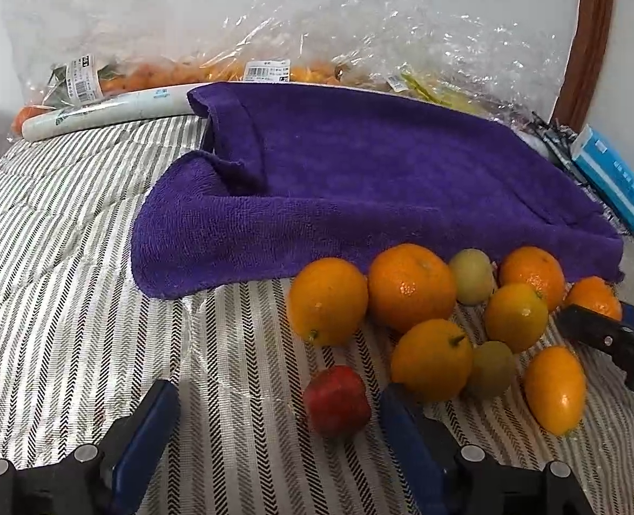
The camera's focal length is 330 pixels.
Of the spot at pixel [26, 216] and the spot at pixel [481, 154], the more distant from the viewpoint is the spot at pixel [481, 154].
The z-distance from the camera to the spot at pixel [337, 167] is 0.236m.
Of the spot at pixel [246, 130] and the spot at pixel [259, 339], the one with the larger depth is the spot at pixel [246, 130].
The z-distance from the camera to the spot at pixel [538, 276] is 0.150m.
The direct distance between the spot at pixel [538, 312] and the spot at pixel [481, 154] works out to 0.244m.
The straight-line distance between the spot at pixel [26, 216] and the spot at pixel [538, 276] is 0.331m.
